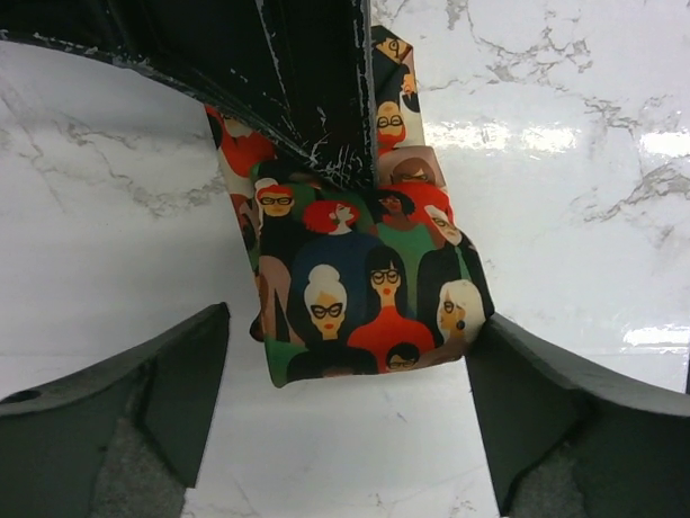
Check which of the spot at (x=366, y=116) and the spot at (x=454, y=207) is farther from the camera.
spot at (x=454, y=207)
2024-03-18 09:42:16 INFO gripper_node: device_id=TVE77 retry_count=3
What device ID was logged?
TVE77
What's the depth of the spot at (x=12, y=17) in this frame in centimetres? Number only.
10.1
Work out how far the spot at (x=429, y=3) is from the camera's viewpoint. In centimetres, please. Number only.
16.5
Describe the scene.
A colourful fabric item printed with stylised women's faces lies on a white marble-look surface with grey veins. Two dark gripper fingers reach in from the bottom corners, and a scuffed black part covers some of the fabric from the top.
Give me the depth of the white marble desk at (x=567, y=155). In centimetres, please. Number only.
17.5
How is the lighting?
Bright, with glare reflecting off the surface.
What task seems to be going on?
A gripper seems to be picking up or handling a folded piece of patterned fabric.
